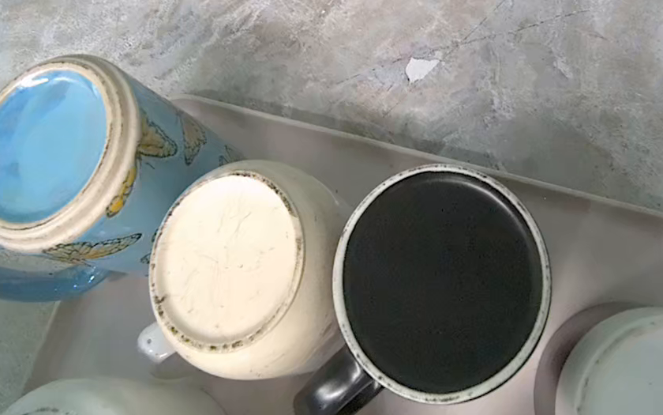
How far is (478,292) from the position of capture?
0.612 ft

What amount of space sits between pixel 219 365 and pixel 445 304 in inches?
3.62

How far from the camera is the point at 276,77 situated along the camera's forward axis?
351 millimetres

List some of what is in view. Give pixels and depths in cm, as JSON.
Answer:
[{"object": "cream mug", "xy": [228, 258], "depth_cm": 22.8}, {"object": "black mug", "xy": [441, 277], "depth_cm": 19.2}, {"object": "blue butterfly mug", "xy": [53, 159], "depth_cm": 24.0}]

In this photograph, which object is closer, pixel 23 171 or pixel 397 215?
pixel 397 215

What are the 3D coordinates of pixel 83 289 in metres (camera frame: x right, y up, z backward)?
(-0.139, -0.042, -0.332)

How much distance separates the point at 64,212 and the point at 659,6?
0.317 meters

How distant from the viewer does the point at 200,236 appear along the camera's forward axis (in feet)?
0.764

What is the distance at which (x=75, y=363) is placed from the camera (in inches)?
13.73

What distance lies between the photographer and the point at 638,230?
0.842ft

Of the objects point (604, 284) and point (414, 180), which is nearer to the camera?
point (414, 180)

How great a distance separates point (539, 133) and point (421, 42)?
0.091 metres

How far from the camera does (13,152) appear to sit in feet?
0.811

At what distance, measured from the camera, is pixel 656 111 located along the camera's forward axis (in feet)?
0.879

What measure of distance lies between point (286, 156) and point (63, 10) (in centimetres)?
23.2

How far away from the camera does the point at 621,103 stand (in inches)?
10.82

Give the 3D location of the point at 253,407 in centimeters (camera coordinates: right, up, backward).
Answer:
(-3.9, -9.9, -30.6)

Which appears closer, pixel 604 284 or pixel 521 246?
pixel 521 246
